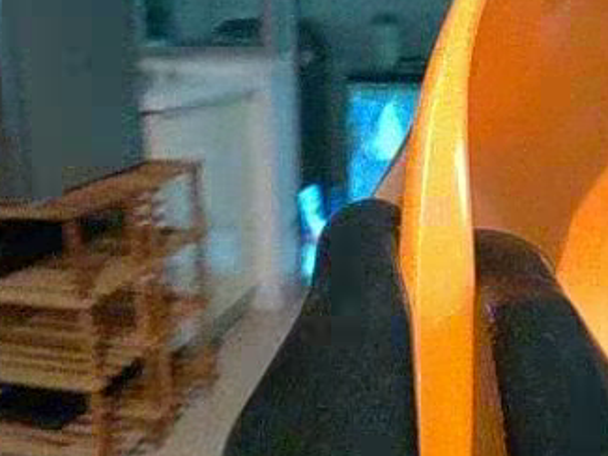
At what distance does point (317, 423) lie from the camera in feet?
0.20

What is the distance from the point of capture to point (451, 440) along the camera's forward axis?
6.9 centimetres

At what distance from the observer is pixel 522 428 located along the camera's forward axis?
6.1 cm

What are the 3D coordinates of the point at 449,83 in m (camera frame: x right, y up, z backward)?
(0.015, 0.015, -0.079)

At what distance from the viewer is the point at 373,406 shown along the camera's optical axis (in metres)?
0.06

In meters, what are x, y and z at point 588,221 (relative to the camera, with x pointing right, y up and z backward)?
(0.064, 0.001, -0.168)

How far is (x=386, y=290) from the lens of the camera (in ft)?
0.23

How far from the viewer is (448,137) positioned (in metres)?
0.08

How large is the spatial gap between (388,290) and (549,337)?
0.59 inches

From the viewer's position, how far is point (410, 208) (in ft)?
0.25

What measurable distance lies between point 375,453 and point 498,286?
0.075 ft

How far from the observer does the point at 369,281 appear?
0.234 ft

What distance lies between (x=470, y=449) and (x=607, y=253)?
0.388 feet

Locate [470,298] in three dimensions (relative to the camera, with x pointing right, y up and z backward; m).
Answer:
(0.016, -0.007, -0.072)

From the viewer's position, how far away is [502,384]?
65 millimetres
